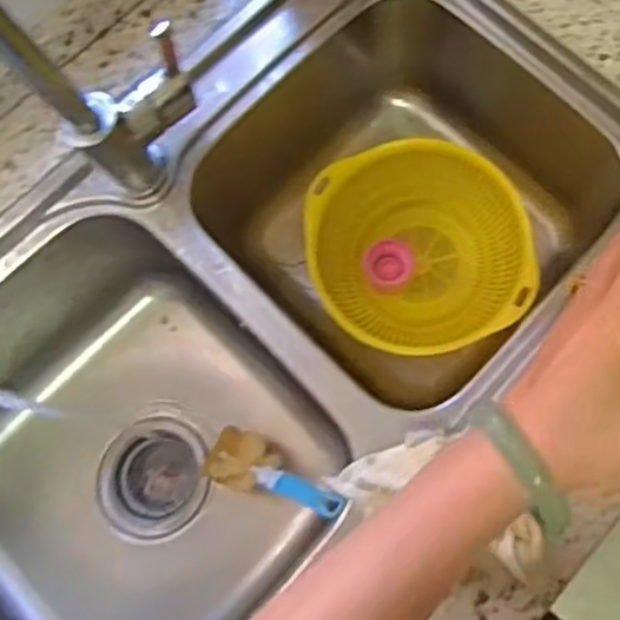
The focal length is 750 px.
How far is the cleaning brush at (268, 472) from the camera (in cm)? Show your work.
Opposite edges: (207, 454), (347, 502)
Physical size parallel to the image plane ≈ 13.6 cm
Apparent size = √((347 − 207)² + (502 − 454)²) = 148 px
Distance = focal length × physical size / apparent size = 750 × 13.6 / 148 = 68.9 cm
